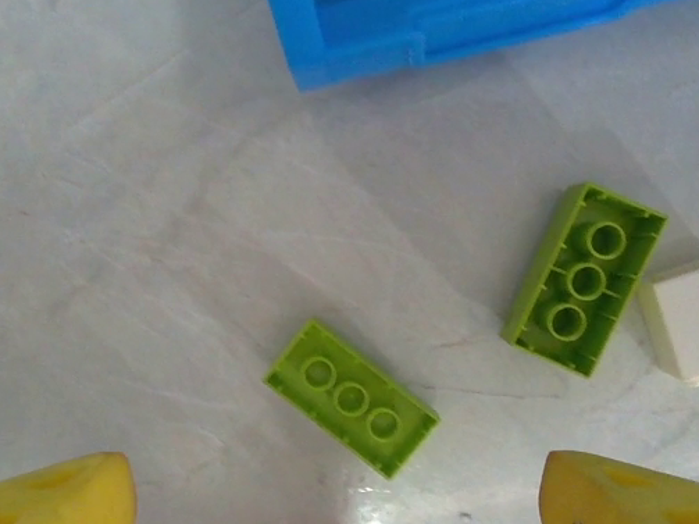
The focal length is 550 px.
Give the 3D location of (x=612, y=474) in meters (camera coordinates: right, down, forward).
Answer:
(0.038, 0.031, 0.080)

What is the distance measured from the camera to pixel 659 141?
21.3 centimetres

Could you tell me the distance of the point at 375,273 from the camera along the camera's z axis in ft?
0.717

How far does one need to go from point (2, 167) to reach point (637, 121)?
0.255 m

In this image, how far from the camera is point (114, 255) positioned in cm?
22.1

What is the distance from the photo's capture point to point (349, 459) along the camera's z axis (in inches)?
8.75

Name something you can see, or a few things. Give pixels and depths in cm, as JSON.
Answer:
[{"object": "green brick", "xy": [352, 398], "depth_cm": 21.1}]

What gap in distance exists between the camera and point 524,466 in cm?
22.0

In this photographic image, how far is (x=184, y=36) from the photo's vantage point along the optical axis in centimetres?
21.7

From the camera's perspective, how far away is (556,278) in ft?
0.658

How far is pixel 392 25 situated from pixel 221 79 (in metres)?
0.085

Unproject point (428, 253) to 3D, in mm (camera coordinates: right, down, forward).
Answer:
(31, -3, 218)

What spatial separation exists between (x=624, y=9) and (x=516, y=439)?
16.1 cm

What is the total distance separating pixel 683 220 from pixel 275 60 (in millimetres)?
170

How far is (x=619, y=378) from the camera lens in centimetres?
21.8
